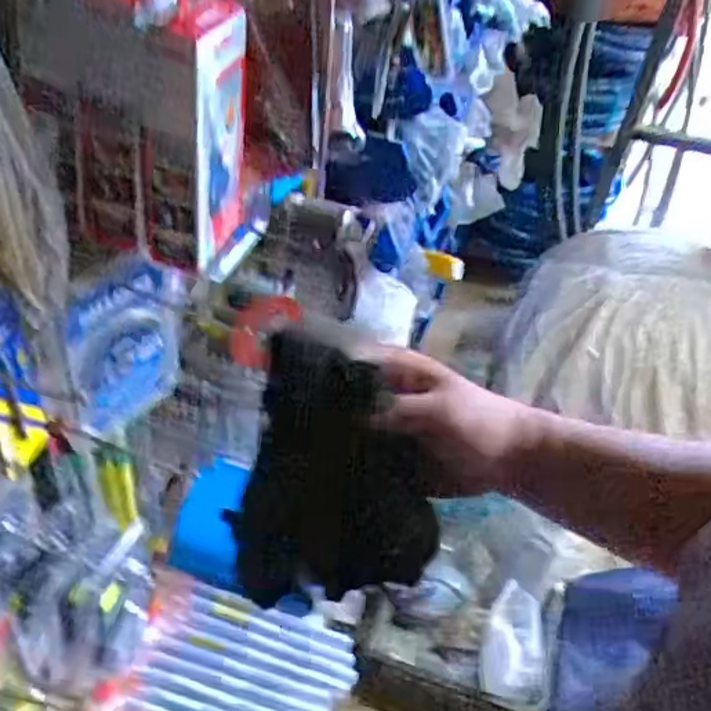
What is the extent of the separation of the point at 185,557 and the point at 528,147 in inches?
56.79

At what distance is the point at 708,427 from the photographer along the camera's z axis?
1.571 meters

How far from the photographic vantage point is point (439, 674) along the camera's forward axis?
1.355m

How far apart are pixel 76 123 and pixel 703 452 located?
485mm

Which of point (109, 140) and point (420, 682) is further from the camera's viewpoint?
point (420, 682)

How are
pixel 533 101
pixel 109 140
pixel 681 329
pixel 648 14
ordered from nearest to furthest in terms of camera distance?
1. pixel 109 140
2. pixel 681 329
3. pixel 533 101
4. pixel 648 14

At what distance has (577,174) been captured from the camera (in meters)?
2.327

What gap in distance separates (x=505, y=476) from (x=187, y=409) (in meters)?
0.680

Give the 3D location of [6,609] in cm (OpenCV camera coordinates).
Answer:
(-30.3, 22.0, 68.2)

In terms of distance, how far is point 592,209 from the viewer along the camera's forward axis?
246.7 cm

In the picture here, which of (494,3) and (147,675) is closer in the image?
(147,675)

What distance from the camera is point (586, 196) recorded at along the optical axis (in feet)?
7.876

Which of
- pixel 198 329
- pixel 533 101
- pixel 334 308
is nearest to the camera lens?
pixel 198 329

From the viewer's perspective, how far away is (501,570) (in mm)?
1406

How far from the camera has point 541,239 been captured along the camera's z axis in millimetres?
2397

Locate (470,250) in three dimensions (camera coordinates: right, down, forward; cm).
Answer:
(33.3, -30.5, 226.6)

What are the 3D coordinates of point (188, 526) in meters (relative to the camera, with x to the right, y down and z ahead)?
(-0.247, 0.253, 1.162)

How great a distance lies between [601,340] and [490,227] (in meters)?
0.690

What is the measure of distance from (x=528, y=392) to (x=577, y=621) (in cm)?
45.8

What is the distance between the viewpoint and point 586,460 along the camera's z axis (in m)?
0.468

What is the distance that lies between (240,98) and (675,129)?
203.6 centimetres

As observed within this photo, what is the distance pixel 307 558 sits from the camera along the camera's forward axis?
0.485 metres

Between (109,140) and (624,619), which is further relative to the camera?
(624,619)
